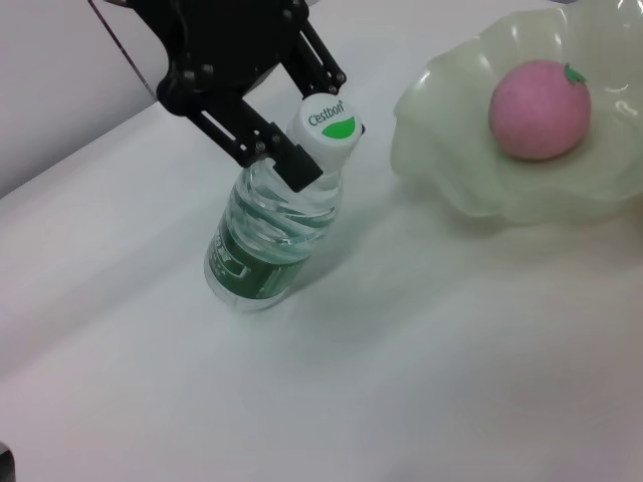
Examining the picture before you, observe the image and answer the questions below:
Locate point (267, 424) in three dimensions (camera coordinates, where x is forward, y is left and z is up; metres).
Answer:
(0.350, 0.034, -0.104)

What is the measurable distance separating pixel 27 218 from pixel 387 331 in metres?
0.49

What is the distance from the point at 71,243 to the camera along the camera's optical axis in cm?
59.7

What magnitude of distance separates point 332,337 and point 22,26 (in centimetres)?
56.0

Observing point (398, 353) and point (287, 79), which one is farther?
point (287, 79)

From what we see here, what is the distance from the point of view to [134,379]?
1.383 feet

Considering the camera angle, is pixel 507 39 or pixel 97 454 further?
pixel 507 39

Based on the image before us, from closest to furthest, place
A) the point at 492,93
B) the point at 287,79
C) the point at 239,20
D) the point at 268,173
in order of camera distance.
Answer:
1. the point at 239,20
2. the point at 268,173
3. the point at 492,93
4. the point at 287,79

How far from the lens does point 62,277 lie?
0.56m

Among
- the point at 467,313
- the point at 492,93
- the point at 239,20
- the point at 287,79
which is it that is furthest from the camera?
the point at 287,79

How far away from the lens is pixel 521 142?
0.39 metres

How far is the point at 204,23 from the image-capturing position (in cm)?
25.9

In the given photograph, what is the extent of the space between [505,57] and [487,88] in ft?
0.09

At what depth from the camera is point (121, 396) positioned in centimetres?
41.5

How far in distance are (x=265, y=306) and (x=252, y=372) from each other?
0.159ft

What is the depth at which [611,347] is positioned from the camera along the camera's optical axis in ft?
0.99

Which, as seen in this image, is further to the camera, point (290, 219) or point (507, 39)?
point (507, 39)

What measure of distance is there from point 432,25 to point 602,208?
369mm

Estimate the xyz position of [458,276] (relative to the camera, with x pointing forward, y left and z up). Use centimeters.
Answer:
(37.3, -8.0, -2.1)

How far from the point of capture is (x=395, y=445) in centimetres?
31.0

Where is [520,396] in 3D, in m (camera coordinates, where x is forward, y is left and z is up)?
(0.302, -0.095, -0.076)

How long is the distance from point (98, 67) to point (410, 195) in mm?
497

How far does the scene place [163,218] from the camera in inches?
22.14
